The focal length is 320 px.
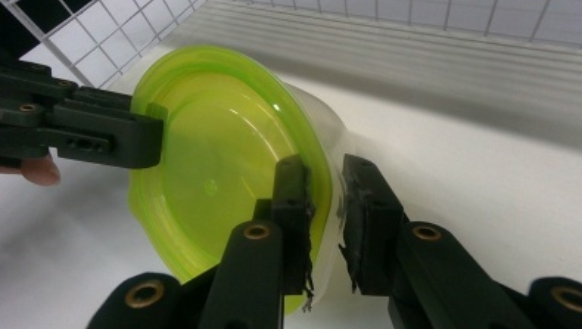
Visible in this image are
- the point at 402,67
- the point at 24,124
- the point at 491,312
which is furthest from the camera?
the point at 402,67

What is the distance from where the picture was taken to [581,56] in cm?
18.3

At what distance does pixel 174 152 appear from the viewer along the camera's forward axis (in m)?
0.14

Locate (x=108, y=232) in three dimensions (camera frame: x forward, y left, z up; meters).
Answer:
(0.208, 0.120, -0.045)

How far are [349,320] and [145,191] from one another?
0.365 ft

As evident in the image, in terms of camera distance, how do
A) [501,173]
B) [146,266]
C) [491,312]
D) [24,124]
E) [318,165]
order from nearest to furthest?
[491,312], [318,165], [24,124], [501,173], [146,266]

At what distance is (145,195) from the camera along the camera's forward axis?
144mm

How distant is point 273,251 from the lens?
0.07m

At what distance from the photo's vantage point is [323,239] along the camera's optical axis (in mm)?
96

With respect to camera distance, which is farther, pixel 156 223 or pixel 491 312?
pixel 156 223

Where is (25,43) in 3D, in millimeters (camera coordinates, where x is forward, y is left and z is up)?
(470, 391, 178)

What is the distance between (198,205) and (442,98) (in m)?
0.15

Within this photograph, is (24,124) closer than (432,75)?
Yes

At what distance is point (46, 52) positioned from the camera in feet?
1.25

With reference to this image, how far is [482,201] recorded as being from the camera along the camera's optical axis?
0.15m

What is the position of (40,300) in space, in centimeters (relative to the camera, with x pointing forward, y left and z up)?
(19.0, 15.1, -8.2)

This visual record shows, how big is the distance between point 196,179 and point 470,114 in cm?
15.0

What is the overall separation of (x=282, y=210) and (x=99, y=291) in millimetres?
167

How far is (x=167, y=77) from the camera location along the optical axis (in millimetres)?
137

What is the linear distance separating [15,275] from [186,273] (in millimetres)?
144

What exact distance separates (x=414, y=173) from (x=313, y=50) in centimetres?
12.8

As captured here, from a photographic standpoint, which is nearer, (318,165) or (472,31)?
(318,165)

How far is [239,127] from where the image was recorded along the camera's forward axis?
0.409ft
